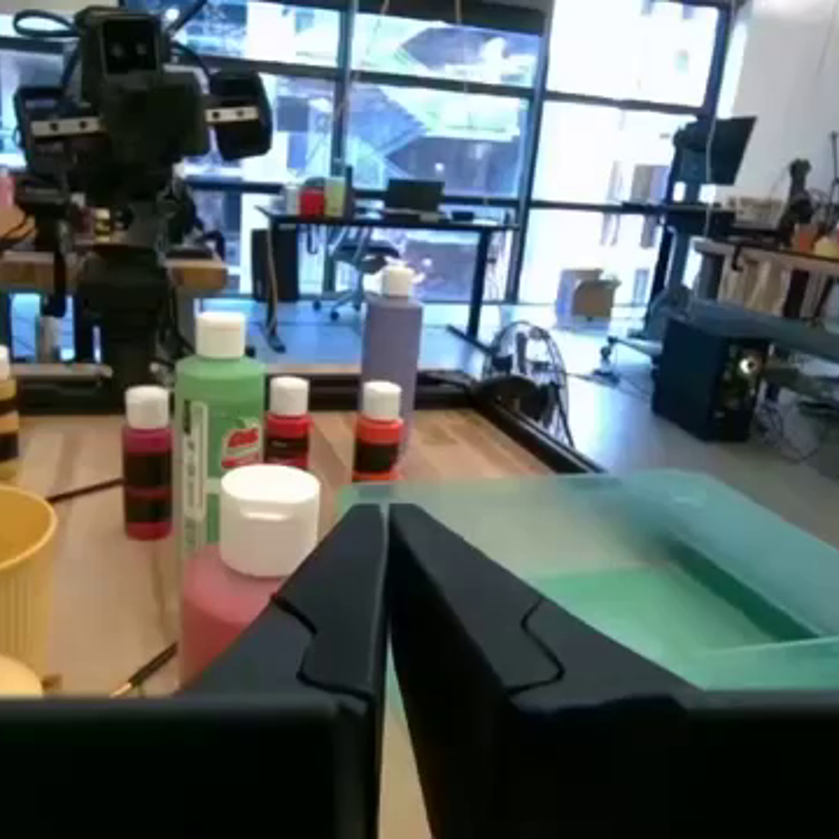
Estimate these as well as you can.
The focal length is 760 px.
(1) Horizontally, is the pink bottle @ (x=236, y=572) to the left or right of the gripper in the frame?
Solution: left
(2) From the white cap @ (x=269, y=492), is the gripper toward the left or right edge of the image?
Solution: right
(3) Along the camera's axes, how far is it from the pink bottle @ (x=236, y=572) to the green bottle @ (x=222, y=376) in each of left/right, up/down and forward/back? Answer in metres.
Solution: left: 0.032, then up: 0.062, then forward: 0.204
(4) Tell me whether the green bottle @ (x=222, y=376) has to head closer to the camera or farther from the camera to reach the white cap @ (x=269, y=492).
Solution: closer
